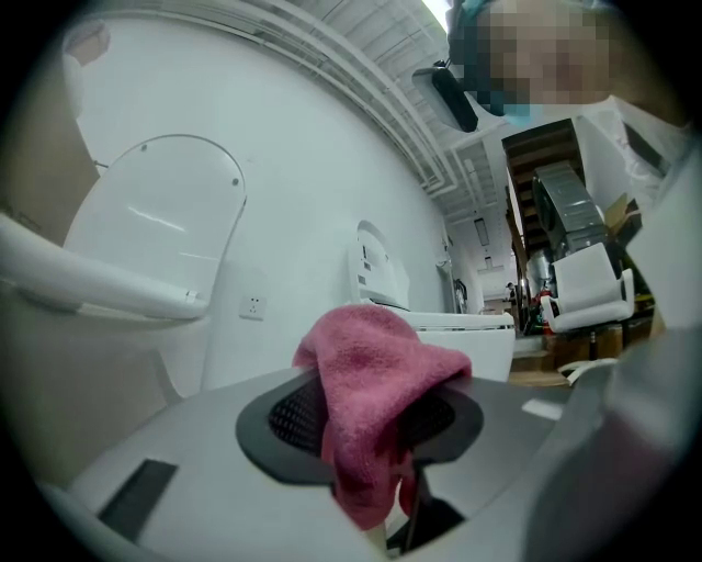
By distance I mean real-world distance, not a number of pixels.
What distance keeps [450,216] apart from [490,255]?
2492mm

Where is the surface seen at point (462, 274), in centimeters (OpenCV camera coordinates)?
(231.2, -7.8, 306.3)

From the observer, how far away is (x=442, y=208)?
2.80 metres

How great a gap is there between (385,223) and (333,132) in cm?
83.6

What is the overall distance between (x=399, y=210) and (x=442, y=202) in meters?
1.90

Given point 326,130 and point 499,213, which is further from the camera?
point 499,213

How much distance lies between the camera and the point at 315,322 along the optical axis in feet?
2.23

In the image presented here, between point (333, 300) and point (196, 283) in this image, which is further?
point (333, 300)

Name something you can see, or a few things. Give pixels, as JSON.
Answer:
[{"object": "cloth", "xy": [368, 384]}]

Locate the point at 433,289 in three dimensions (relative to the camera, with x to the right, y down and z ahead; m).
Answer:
(0.905, 0.115, 1.696)

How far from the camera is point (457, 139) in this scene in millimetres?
1616

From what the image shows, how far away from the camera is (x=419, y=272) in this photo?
4.904 feet

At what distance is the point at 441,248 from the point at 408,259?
1.22 m

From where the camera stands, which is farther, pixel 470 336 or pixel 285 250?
pixel 285 250

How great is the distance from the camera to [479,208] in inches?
99.72

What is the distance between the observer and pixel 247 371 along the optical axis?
1.523 feet

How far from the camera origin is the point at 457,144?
153.6 cm

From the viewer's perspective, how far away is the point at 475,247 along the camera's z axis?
12.640 feet
